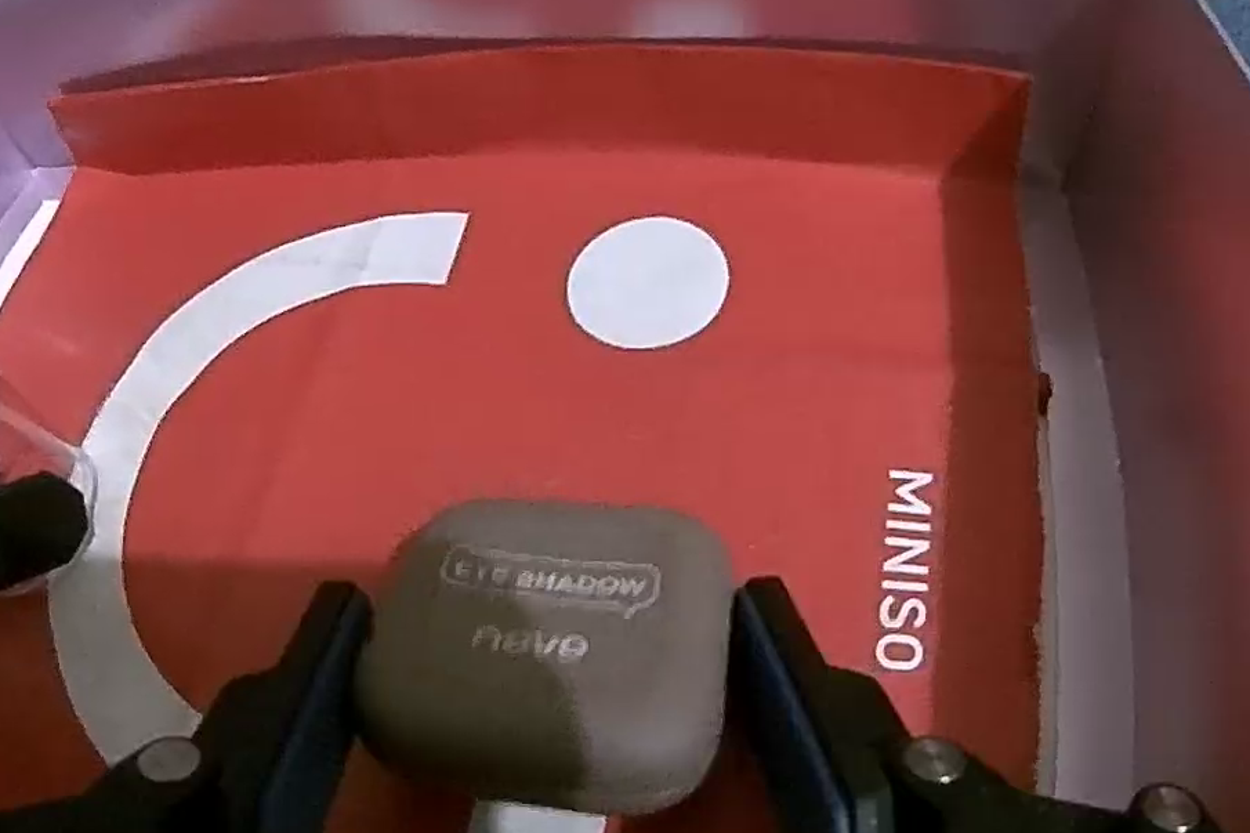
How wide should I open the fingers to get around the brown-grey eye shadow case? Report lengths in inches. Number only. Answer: 1.8
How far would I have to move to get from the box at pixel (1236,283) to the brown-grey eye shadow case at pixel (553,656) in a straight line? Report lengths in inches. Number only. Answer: 4.3
